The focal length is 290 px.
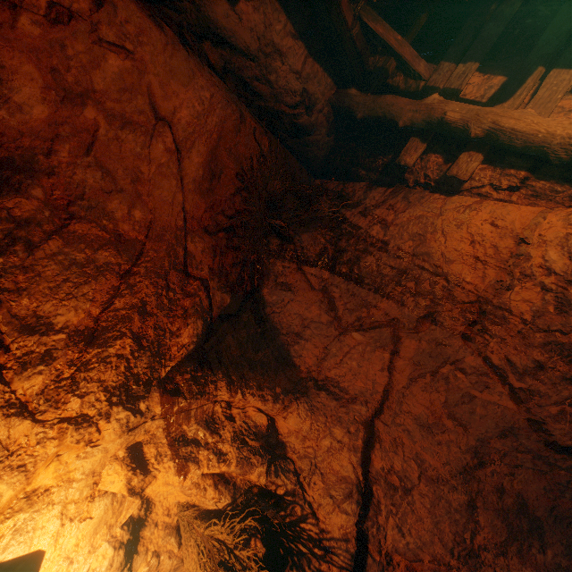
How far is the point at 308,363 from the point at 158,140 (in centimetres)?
328

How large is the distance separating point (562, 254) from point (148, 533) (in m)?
5.50

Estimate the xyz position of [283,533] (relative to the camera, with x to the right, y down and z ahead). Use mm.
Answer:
(-29, 3159, 3656)

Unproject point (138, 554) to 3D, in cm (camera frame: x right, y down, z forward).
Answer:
(-170, 310, 330)

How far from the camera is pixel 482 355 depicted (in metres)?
3.24

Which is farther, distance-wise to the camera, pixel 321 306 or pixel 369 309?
pixel 321 306

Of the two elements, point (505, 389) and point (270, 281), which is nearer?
point (505, 389)

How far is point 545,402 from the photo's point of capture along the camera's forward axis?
2.88m

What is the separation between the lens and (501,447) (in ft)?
10.1

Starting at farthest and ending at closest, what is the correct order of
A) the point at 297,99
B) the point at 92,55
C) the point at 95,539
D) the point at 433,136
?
the point at 297,99 → the point at 433,136 → the point at 95,539 → the point at 92,55

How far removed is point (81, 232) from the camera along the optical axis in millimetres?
2494

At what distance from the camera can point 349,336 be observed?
3.97 meters

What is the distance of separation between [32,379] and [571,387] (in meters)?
4.93

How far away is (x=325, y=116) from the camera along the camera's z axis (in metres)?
4.48

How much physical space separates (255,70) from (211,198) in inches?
70.5

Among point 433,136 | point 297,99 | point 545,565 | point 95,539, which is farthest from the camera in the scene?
point 297,99

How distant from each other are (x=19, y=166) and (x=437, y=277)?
4186 millimetres

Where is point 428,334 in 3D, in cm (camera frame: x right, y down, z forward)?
(174, 60, 350)

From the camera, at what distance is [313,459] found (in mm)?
3734

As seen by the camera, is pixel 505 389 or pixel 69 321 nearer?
pixel 69 321

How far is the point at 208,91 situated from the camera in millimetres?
3232

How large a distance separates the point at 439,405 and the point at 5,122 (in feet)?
15.7

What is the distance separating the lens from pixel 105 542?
10.4ft
